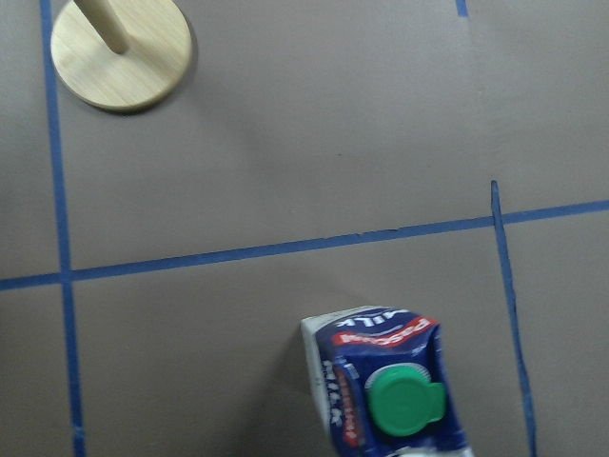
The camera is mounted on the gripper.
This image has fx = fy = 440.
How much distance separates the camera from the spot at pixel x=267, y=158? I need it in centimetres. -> 41.6 centimetres
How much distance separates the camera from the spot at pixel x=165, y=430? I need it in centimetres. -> 38.7 centimetres
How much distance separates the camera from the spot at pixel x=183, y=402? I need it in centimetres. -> 39.1 centimetres
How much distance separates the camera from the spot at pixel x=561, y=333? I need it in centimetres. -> 41.7 centimetres
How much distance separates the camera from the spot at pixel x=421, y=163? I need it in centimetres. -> 42.5 centimetres
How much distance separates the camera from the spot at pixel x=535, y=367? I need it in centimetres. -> 41.3 centimetres
